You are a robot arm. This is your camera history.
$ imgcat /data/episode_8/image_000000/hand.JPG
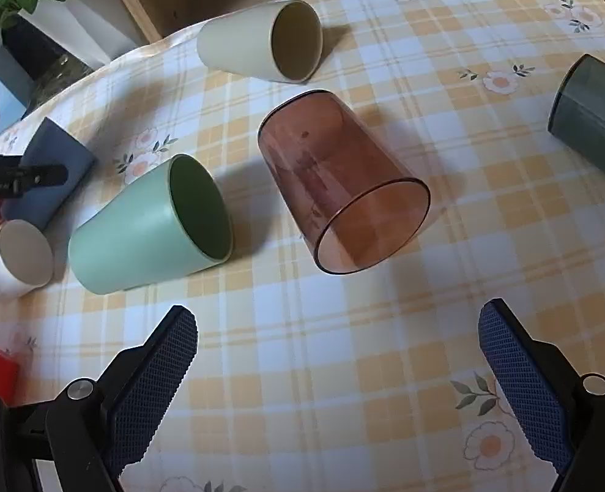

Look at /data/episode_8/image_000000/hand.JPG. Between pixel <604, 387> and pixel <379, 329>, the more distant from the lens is pixel <379, 329>.
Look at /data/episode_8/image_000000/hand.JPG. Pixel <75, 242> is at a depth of 225 mm.
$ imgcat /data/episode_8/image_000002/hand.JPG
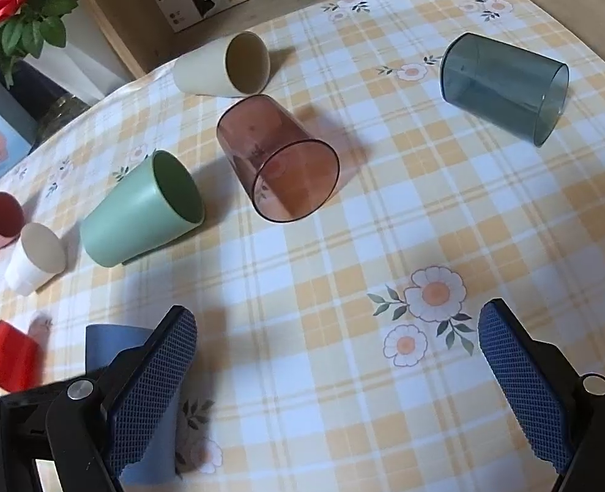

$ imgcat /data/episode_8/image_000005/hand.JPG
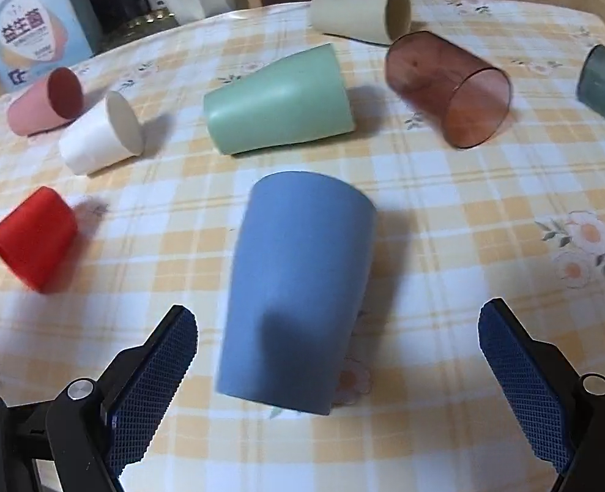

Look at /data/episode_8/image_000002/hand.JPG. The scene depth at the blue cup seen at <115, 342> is 210 mm.
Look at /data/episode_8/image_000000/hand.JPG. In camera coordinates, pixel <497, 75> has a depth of 253 mm.
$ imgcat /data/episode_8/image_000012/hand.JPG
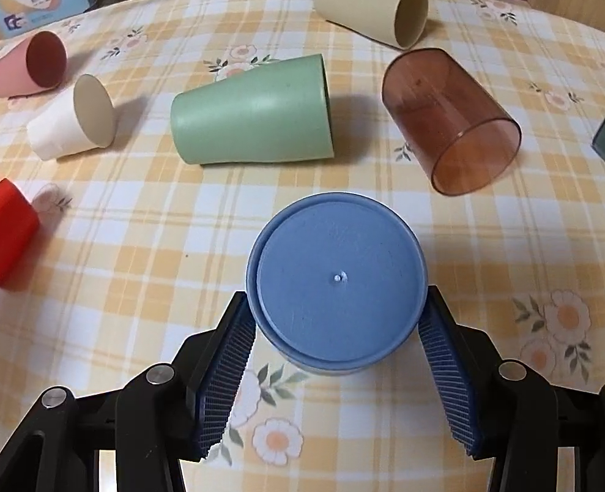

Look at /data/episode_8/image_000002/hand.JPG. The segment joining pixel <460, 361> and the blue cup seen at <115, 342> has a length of 210 mm.
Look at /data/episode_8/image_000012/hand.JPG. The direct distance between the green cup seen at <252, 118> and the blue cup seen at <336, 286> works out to 155 mm.
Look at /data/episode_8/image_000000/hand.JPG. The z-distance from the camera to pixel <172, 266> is 214 mm.
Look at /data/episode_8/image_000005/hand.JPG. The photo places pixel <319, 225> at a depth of 160 mm.
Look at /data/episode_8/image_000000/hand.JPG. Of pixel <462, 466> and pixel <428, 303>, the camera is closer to pixel <462, 466>.
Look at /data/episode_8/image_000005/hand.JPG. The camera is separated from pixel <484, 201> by 234 mm.
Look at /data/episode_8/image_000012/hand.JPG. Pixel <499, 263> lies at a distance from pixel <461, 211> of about 44 mm.
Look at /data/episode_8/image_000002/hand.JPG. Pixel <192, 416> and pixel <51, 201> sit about 383 mm from each other.
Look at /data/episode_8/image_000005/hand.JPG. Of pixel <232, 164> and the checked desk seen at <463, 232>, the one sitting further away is pixel <232, 164>.
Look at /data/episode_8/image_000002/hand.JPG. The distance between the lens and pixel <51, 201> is 443 mm.
